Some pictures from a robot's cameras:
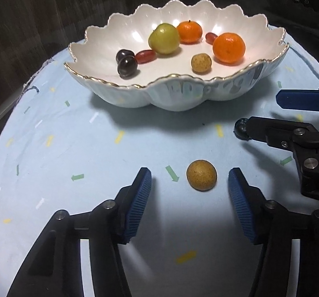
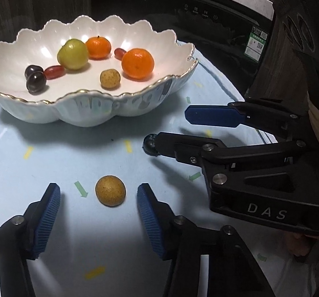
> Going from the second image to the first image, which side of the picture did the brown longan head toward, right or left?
Right
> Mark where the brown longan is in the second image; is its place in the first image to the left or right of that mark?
Right
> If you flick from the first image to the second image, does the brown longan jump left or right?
Left
